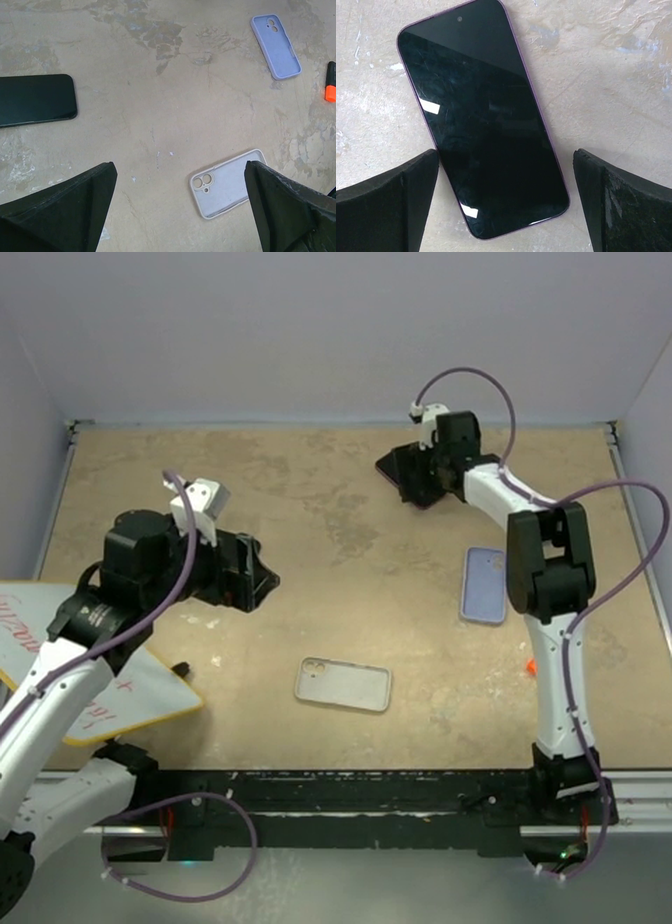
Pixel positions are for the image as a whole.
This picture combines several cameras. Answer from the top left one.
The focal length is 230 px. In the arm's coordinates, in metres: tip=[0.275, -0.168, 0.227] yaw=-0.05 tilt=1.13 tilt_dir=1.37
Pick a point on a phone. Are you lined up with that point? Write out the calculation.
Phone: pixel (20, 101)
Where the gripper would land if lowered straight down: (144, 181)
Error right in the picture ≈ -0.179 m
Error up in the picture ≈ 0.105 m
Picture right, in the arm's axes = (cos(yaw), sin(yaw)) = (cos(-0.05), sin(-0.05)) = (0.999, -0.050)
Picture up, in the arm's axes = (-sin(yaw), cos(yaw)) = (0.050, 0.999)
Move = error right × picture right + error up × picture up = -0.179 × (0.999, -0.050) + 0.105 × (0.050, 0.999) = (-0.174, 0.114) m
New position = tip + move = (0.275, -0.168) + (-0.174, 0.114) = (0.101, -0.054) m
Distance to move = √((-0.174)² + 0.114²) = 0.208 m
Lined up (within 0.02 m)? 0.208 ≥ 0.02, so no
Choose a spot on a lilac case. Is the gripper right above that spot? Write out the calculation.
Lilac case: pixel (275, 46)
Where the gripper would land if lowered straight down: (144, 181)
Error right in the picture ≈ 0.269 m
Error up in the picture ≈ 0.295 m
Picture right, in the arm's axes = (cos(yaw), sin(yaw)) = (cos(-0.05), sin(-0.05)) = (0.999, -0.050)
Picture up, in the arm's axes = (-sin(yaw), cos(yaw)) = (0.050, 0.999)
Move = error right × picture right + error up × picture up = 0.269 × (0.999, -0.050) + 0.295 × (0.050, 0.999) = (0.283, 0.281) m
New position = tip + move = (0.275, -0.168) + (0.283, 0.281) = (0.558, 0.113) m
Distance to move = √(0.283² + 0.281²) = 0.399 m
Lined up (within 0.02 m)? 0.399 ≥ 0.02, so no
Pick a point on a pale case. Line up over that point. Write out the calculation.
Pale case: pixel (228, 183)
Where the gripper would land if lowered straight down: (144, 181)
Error right in the picture ≈ 0.141 m
Error up in the picture ≈ -0.002 m
Picture right, in the arm's axes = (cos(yaw), sin(yaw)) = (cos(-0.05), sin(-0.05)) = (0.999, -0.050)
Picture up, in the arm's axes = (-sin(yaw), cos(yaw)) = (0.050, 0.999)
Move = error right × picture right + error up × picture up = 0.141 × (0.999, -0.050) + (-0.002) × (0.050, 0.999) = (0.141, -0.009) m
New position = tip + move = (0.275, -0.168) + (0.141, -0.009) = (0.416, -0.177) m
Distance to move = √(0.141² + (-0.009)²) = 0.141 m
Lined up before the move (within 0.02 m)? 0.141 ≥ 0.02, so no
